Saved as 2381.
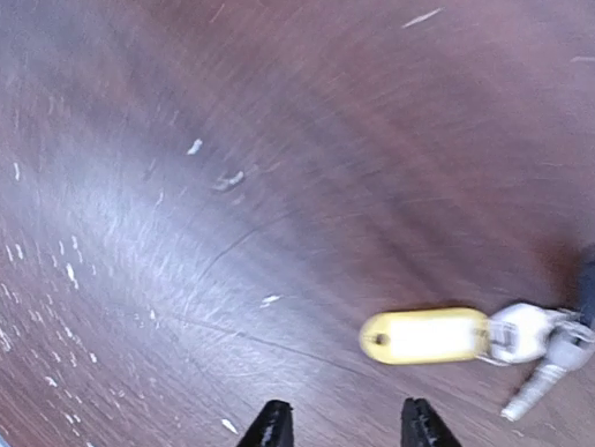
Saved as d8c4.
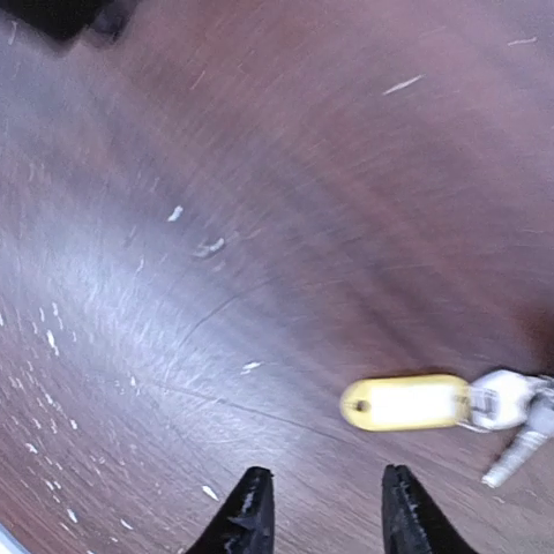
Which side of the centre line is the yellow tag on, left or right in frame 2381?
right

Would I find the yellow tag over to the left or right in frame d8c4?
right

